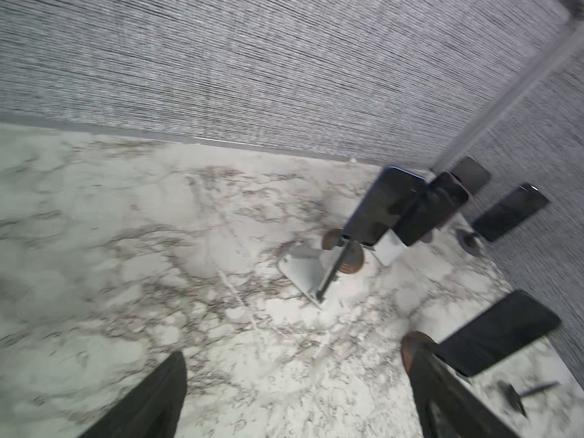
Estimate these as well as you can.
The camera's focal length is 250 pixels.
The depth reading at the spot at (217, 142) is 22 in.
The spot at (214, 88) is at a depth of 19 in.
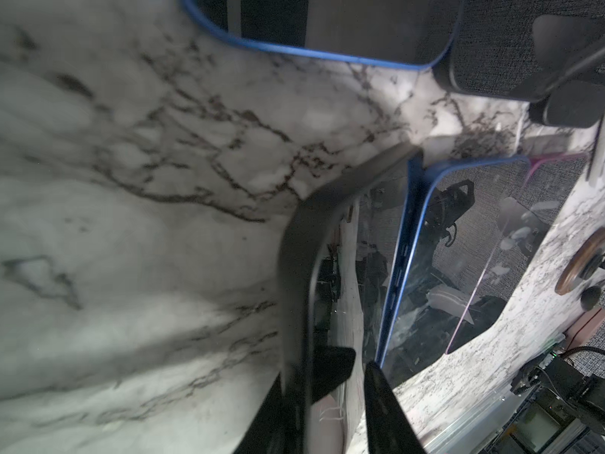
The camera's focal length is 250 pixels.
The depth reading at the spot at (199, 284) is 3 in.
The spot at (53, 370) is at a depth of 3 in.
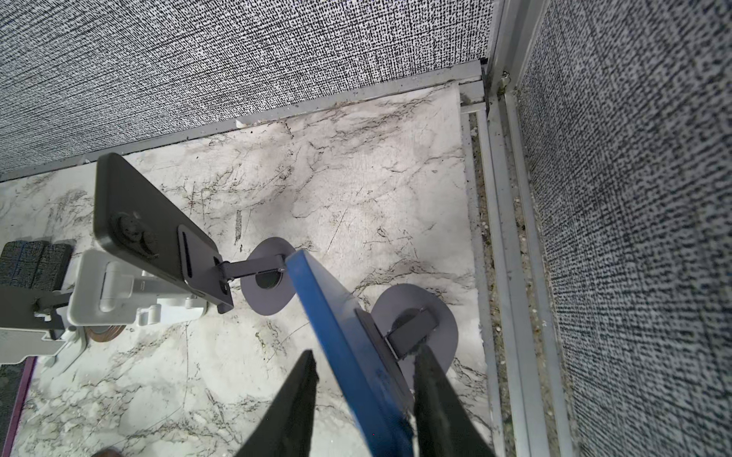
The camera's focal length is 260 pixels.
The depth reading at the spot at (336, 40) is 12 in.
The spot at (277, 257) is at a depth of 12 in.
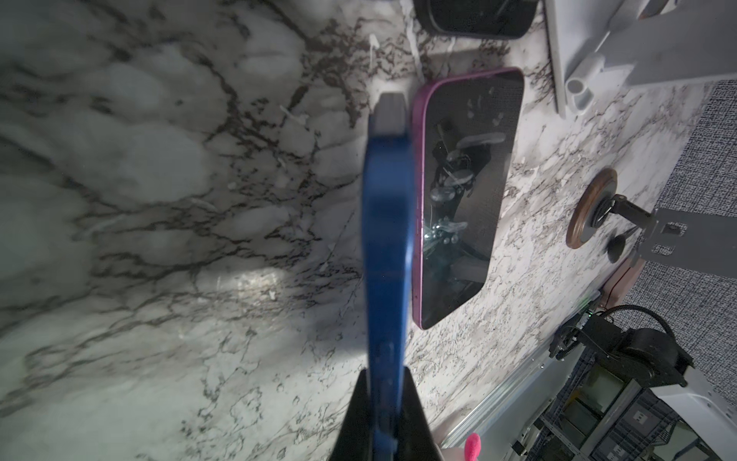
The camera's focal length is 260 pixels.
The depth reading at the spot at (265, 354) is 5 in.
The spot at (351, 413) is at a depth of 3 in.
